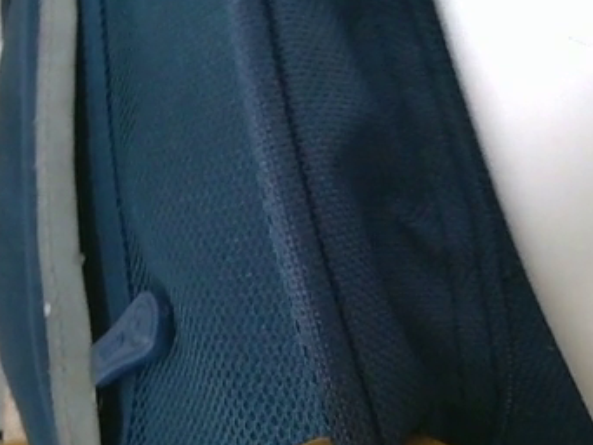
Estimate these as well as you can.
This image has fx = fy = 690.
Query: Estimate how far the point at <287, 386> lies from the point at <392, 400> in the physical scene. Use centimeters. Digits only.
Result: 2.3
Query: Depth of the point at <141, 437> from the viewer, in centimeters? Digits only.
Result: 13.7
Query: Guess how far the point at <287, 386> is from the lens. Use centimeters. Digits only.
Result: 10.7
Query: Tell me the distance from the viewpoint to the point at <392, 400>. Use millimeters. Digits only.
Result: 89
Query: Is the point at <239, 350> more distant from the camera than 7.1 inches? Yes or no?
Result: No.
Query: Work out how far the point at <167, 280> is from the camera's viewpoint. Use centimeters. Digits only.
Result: 13.5
